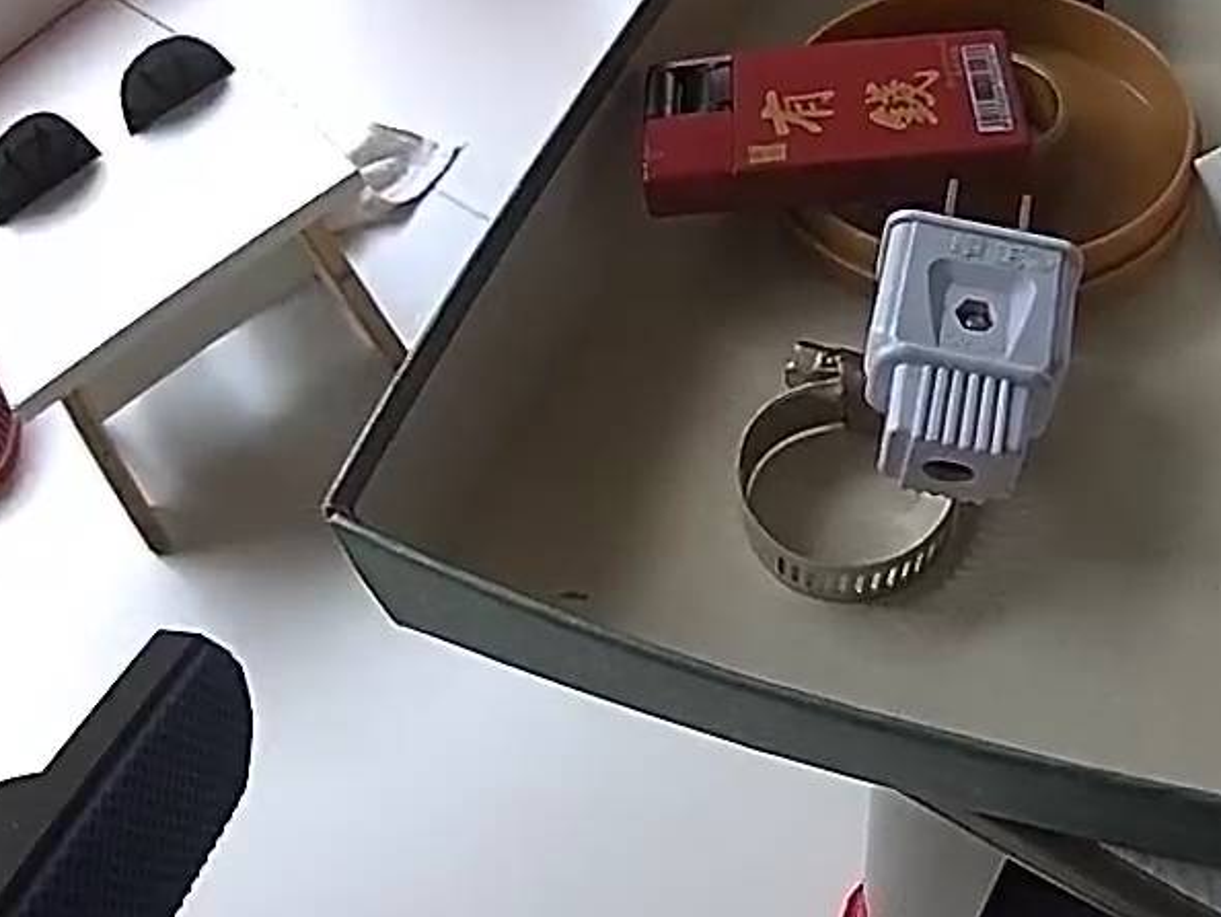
Should someone behind the camera, looking the same way, grab the brown dish @ (1111, 109) with their right or left hand if they want to reach across their body? Answer: left
To centre the brown dish @ (1111, 109) in the photo, should the brown dish @ (1111, 109) be slid left or right, as seen from the camera? Answer: left
If the white two-pin plug gets towed away from the middle of the image, which side goes last, right or left? Answer: left
